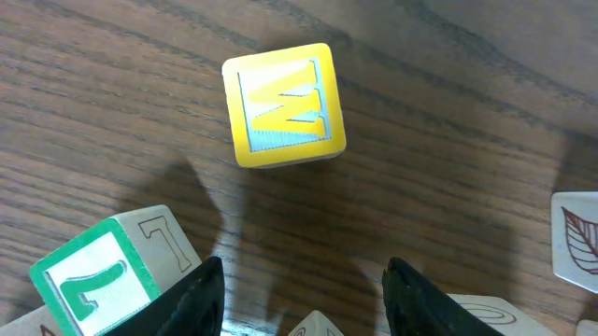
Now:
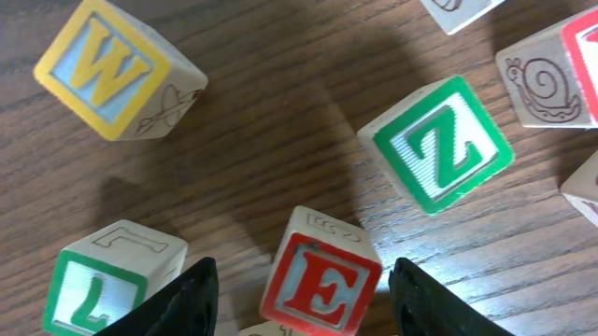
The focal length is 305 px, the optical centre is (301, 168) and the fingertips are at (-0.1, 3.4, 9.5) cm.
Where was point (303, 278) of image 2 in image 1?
out of view
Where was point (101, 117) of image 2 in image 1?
[248, 139]
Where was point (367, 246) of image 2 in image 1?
out of view
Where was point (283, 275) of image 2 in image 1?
out of view
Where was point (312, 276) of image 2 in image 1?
out of view
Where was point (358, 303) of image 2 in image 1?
out of view
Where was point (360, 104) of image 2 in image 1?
[440, 269]
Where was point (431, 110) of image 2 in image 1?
out of view
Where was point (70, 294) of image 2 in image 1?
[83, 260]
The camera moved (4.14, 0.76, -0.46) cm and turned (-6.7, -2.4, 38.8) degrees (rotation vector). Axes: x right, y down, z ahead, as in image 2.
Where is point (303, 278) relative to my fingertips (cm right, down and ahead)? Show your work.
In image 1: out of view, so can't triangulate
Depth by eye ≈ 9.0 cm
Right of the camera = (x − centre x) × depth / focal length = (303 − 301) × 9.0 / 305 = 0.1 cm
Down from the camera = (y − centre y) × depth / focal length = (278 − 168) × 9.0 / 305 = 3.2 cm
Offset = (right, down, depth) − fingertips = (0.1, 3.2, 9.0) − (-0.1, 3.4, 9.5) = (0.2, -0.2, -0.5) cm
Would closing now pinch that exact spot? yes
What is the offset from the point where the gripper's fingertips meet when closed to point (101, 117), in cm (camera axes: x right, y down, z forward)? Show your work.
In image 1: (248, 139)
Lens distortion: small
Without the rotation = (248, 139) rotated by (6.7, 2.4, -38.8) degrees = (242, 141)
Parallax in x = 242 − 101 = 141 px
Pixels from centre = 242 − 301 = -59 px
Depth = (focal length × move right − pixels from centre × move ahead) / parallax = (305 × 4.14 − (-59) × (-0.46)) / 141 = (1262.7 − 27.14) / 141 = 1235.56 / 141 = 8.8 cm
Right of the camera = (x − centre x) × depth / focal length = (101 − 301) × 8.8 / 305 = -5.8 cm
Down from the camera = (y − centre y) × depth / focal length = (117 − 168) × 8.8 / 305 = -1.5 cm
Offset = (right, down, depth) − fingertips = (-5.8, -1.5, 8.8) − (-0.1, 3.4, 9.5) = (-5.7, -4.9, -0.7) cm
Would closing now pinch that exact spot? no
